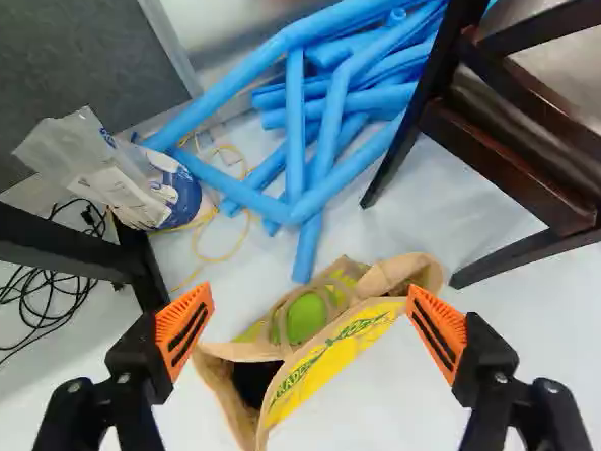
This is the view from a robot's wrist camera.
Q: Taking depth into account, what's the distance between pixel 339,404 and the floor at 382,432?
A: 12.3 cm
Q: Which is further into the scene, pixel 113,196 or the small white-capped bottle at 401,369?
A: This image doesn't seem to have a small white-capped bottle in it.
Q: Give the pixel coordinates of the yellow-and-tan shopping bag.
A: 334,359
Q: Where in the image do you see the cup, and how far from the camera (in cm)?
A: I don't see the cup anywhere in the frame.
